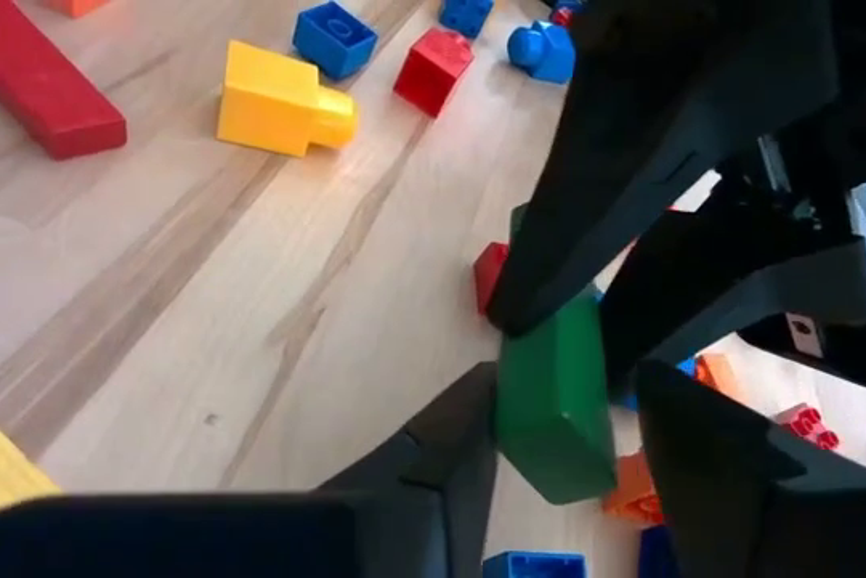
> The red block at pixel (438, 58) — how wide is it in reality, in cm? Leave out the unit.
3.0
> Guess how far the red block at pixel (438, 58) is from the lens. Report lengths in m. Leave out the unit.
0.299
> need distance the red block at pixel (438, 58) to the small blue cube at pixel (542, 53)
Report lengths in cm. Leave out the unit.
13.4
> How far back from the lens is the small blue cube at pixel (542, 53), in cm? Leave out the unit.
40.3
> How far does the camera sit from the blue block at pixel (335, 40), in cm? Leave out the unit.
27.4
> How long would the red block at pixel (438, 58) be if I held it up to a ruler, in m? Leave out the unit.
0.051
